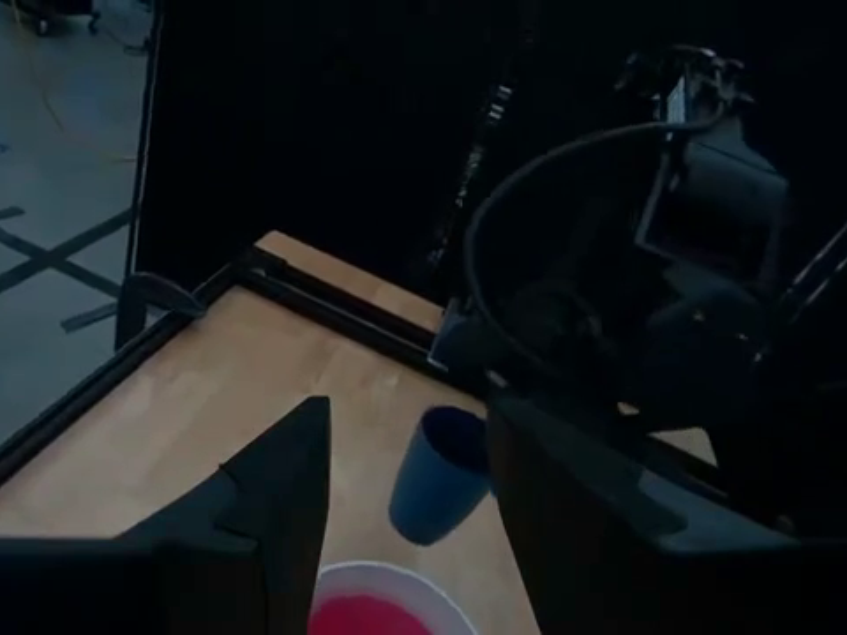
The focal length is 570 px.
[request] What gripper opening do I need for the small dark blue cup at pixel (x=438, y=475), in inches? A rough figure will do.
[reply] 3 inches.
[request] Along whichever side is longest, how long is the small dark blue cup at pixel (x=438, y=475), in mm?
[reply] 119 millimetres.
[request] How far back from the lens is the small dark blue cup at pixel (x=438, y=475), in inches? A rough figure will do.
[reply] 17 inches.
